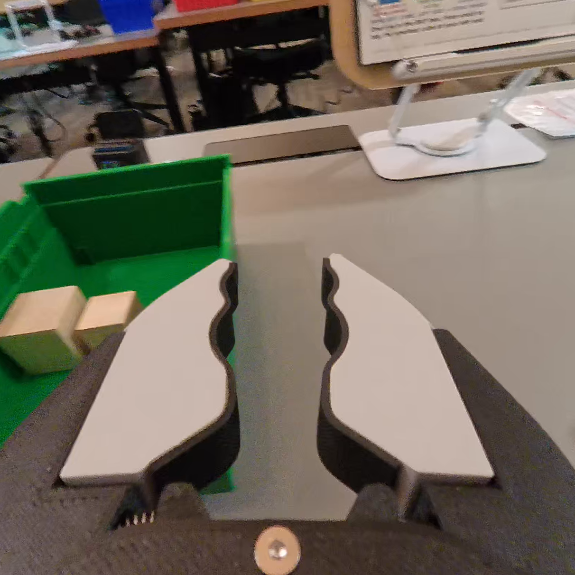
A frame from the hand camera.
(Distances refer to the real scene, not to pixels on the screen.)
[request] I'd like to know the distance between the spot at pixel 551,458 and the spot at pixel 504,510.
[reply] 1.5 cm
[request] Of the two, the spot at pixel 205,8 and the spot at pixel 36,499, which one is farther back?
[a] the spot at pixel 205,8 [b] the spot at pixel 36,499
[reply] a
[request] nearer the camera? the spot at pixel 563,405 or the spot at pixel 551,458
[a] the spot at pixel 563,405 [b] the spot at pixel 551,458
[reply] b
